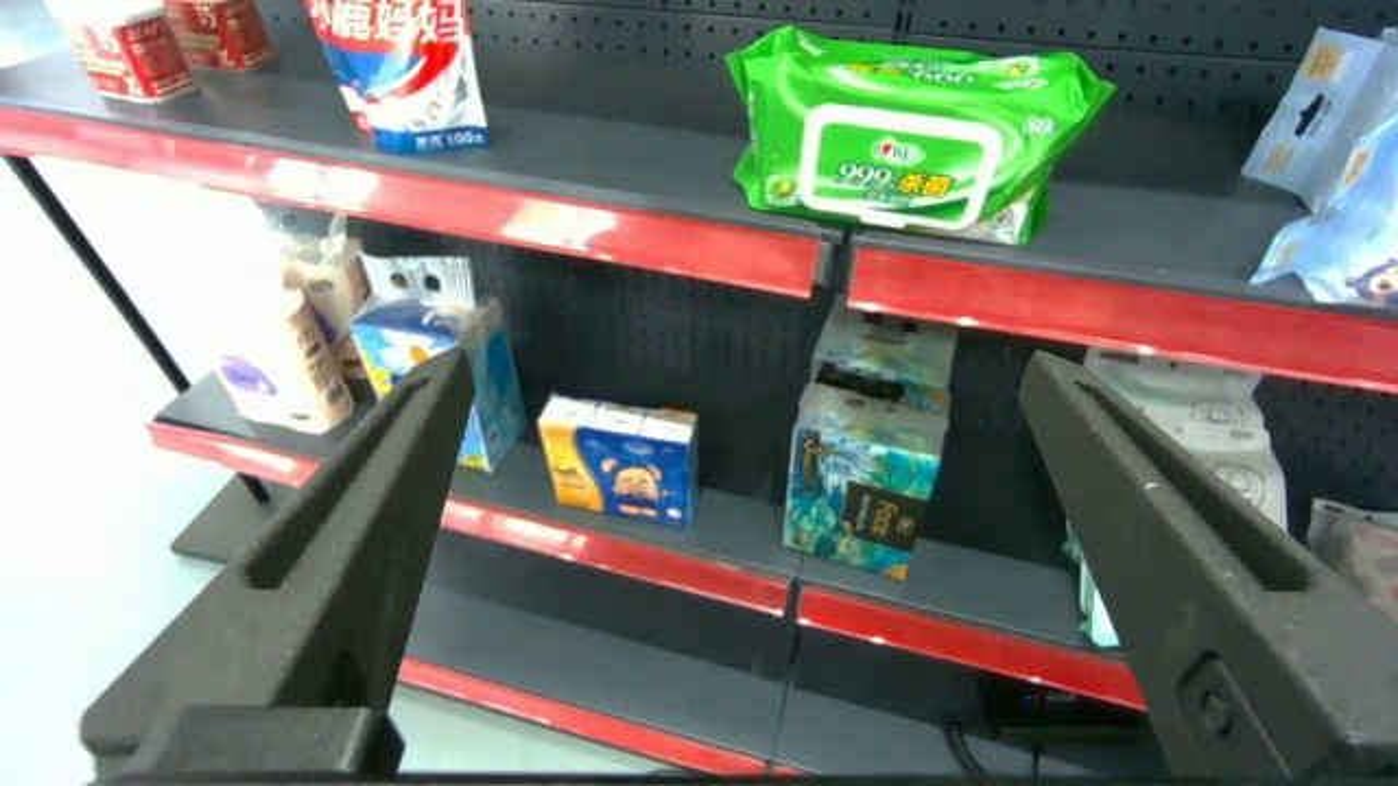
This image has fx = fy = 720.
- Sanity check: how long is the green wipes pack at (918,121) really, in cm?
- Probably 18.8 cm.
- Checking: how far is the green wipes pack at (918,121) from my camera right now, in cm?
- It's 41.9 cm away.
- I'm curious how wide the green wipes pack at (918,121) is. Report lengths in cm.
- 10.9 cm or so.
